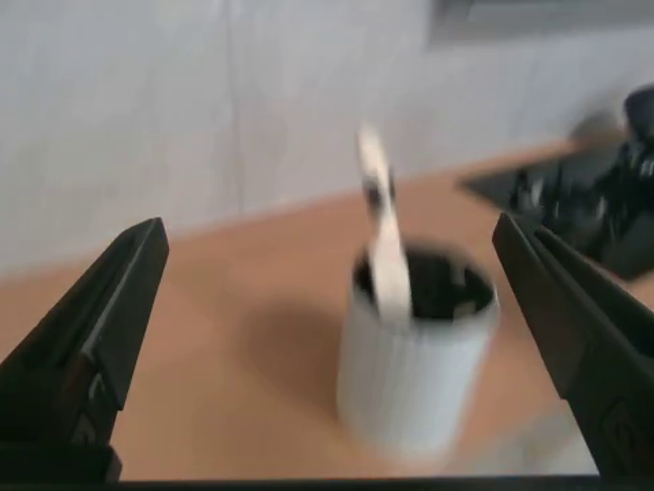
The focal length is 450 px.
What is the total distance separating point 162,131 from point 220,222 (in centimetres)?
19.6

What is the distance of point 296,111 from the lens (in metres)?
0.847

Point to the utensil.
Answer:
[383, 225]

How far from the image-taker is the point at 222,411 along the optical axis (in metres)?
0.522

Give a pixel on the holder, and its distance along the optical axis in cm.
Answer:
(417,362), 42.5 cm

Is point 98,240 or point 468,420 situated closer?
point 468,420

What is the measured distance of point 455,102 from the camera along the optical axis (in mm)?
836

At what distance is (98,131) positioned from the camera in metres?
0.681

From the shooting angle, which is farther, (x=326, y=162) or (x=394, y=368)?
(x=326, y=162)

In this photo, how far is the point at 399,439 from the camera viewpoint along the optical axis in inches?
19.66

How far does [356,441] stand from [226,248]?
1.320ft

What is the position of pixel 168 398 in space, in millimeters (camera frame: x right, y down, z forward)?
(-194, 187, 526)

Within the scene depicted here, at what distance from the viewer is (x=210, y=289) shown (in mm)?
686

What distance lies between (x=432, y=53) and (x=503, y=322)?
0.508 meters

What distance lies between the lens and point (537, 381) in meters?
0.607

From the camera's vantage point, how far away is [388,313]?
40.6 centimetres

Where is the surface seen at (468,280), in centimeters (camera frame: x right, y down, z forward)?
(14.3, 3.5, 46.1)

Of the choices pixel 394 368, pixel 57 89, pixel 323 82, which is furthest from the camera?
pixel 323 82

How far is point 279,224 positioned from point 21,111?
0.452m
